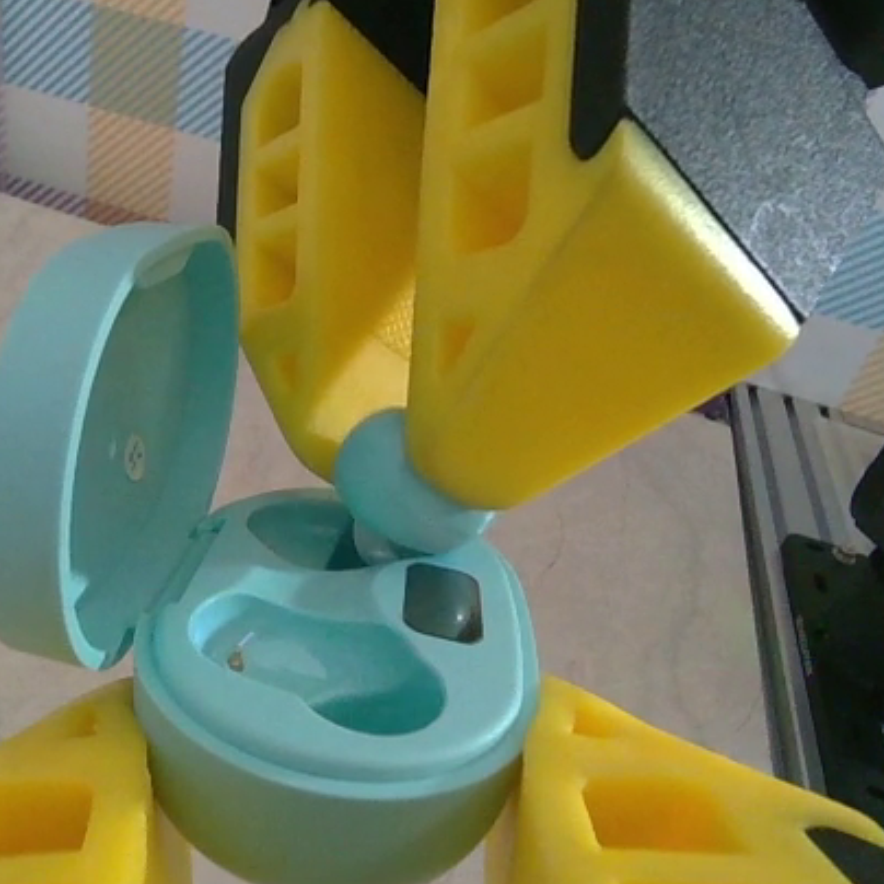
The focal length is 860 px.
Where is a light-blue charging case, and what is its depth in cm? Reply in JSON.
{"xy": [316, 729], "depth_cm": 6.9}
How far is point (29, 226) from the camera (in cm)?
72.8
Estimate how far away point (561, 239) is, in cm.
7.5
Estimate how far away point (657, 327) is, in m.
0.080
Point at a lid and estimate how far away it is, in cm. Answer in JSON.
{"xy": [108, 403], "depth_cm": 8.9}
